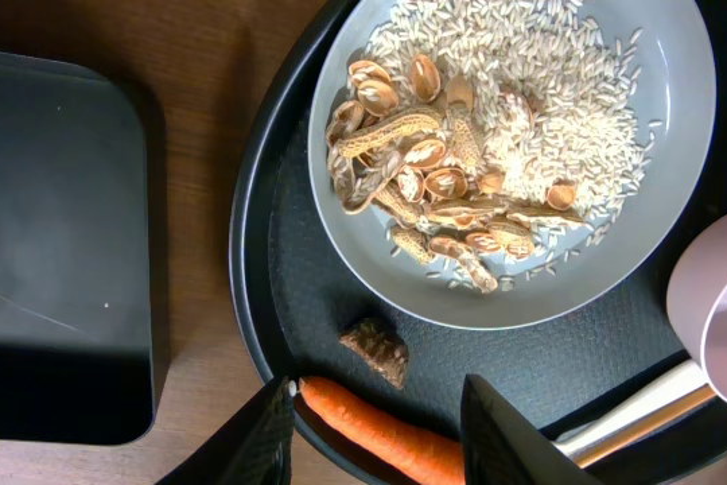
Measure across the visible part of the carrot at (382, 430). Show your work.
Real span ≈ 2.4 cm
Edge pixels: (371, 453), (390, 416)
Span in the image = √((390 − 371)² + (453 − 416)²) = 42 px
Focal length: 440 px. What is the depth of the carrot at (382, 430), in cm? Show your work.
Distance from the camera = focal length × real span / span in the image = 440 × 2.4 / 42 = 25.1 cm
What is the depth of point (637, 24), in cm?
19.4
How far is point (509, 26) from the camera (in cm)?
18.9
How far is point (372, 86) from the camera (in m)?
0.19
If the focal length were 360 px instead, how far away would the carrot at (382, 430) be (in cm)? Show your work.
Distance from the camera = focal length × real span / span in the image = 360 × 2.4 / 42 = 20.6 cm
